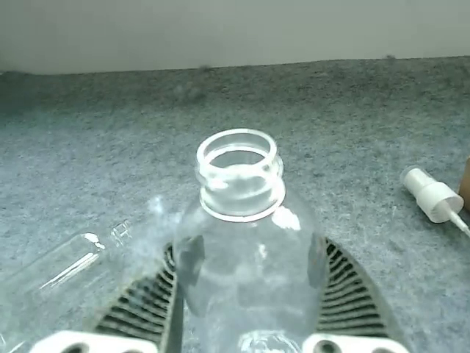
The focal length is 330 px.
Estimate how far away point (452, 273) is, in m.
0.197
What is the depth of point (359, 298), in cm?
9.0
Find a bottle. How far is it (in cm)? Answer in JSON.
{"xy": [250, 251], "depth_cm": 9.6}
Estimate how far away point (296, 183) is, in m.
0.278
